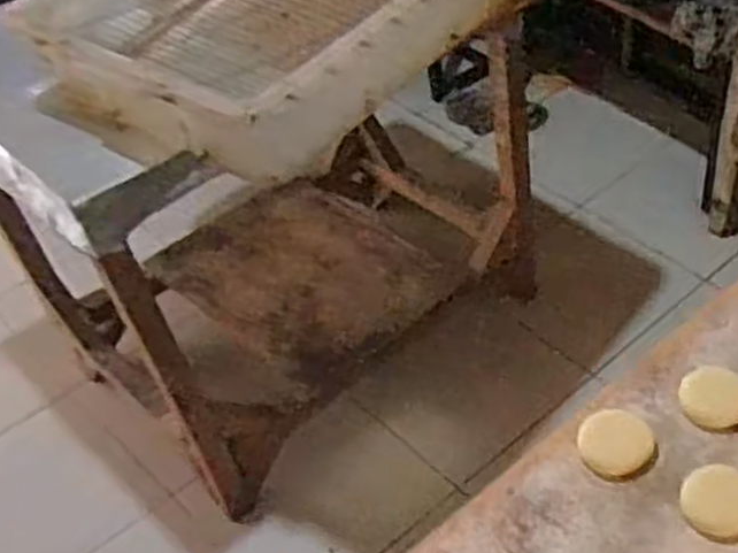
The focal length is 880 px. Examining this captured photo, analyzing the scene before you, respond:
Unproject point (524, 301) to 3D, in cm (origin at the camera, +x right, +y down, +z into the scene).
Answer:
(34.7, 5.7, 194.5)

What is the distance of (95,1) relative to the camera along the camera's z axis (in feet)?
4.978

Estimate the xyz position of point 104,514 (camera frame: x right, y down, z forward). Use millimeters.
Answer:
(-517, 480, 1825)

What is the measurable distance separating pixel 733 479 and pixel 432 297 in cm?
141.6

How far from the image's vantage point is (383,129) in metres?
2.291

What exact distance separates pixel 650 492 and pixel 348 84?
812 mm

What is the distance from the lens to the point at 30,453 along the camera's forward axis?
1932 mm

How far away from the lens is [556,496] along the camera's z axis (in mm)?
579

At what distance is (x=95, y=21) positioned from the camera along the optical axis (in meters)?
1.519

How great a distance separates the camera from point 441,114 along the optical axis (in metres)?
2.827

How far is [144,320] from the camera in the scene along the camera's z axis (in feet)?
4.785

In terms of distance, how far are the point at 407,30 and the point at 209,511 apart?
98.2cm

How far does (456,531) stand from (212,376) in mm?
1277

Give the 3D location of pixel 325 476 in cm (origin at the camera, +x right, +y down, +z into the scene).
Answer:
(-8.4, 40.2, 176.6)

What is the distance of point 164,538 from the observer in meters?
1.731

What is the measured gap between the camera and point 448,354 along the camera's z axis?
75.72 inches
